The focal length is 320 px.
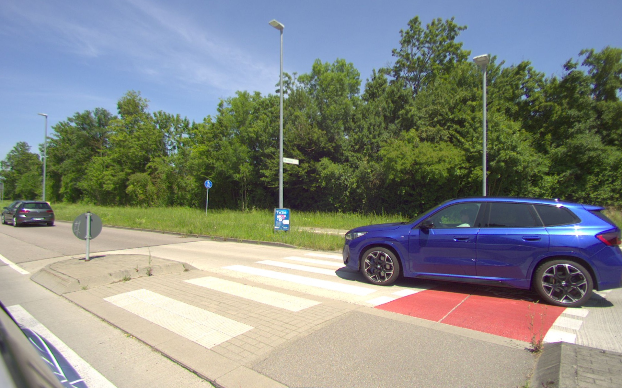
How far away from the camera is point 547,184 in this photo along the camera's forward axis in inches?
678

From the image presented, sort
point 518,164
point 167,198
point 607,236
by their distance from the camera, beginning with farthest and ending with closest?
point 167,198 → point 518,164 → point 607,236

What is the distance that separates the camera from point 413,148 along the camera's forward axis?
20984mm

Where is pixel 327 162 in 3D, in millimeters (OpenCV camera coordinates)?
(1440, -2060, 22143)

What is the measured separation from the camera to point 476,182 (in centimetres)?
1812

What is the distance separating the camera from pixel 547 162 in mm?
17776

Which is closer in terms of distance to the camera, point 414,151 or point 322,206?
point 414,151

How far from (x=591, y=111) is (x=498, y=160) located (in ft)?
20.1

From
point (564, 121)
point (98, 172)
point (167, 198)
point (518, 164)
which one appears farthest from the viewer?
point (98, 172)

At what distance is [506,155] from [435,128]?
6959 mm

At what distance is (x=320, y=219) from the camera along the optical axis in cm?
1966

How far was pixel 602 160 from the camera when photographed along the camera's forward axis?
676 inches

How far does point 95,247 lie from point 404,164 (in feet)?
48.4

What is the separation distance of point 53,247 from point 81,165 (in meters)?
56.2

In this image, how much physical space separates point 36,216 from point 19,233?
272cm

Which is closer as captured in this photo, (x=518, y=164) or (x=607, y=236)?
(x=607, y=236)

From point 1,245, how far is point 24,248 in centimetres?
147

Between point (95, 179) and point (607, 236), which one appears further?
point (95, 179)

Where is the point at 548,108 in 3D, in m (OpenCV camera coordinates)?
(15.23, -5.17, 20.27)

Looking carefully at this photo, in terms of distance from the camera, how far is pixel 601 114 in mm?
20399

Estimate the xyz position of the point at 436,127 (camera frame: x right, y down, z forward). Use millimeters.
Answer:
(8183, -3995, 20345)

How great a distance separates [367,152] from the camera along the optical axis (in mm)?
22593

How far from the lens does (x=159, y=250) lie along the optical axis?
10219mm
